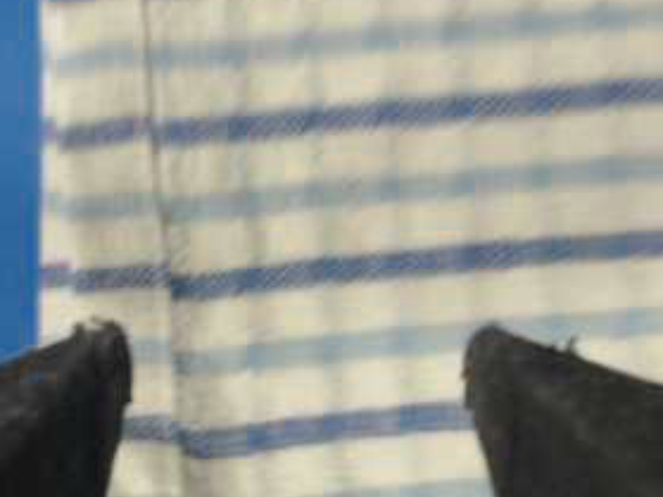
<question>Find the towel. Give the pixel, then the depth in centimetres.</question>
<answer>[523, 153], 28.4cm</answer>
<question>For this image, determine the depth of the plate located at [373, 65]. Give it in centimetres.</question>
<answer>I don't see any plate in this image.</answer>
